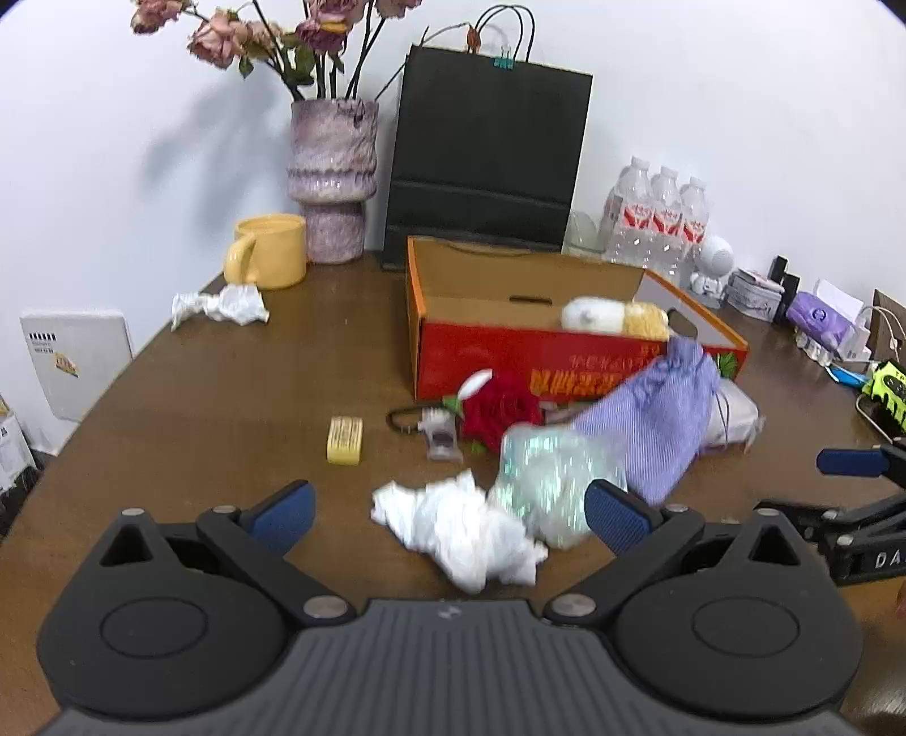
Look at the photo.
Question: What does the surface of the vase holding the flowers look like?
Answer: The vase has a mottled, stone-like surface in pinkish purple and grey.

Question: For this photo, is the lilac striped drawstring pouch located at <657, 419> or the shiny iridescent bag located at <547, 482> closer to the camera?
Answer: shiny iridescent bag

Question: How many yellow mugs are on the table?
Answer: There is one yellow mug on the table.

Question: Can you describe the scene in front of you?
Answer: Your dark gripper is facing a cluttered brown table set against a white wall. Crumpled white tissue, a red artificial rose, a striped pouch and a shiny bag lie in front of an open red and orange box. Behind them are a vase of pink flowers, a yellow mug, a tall black paper bag and some clear plastic bottles.

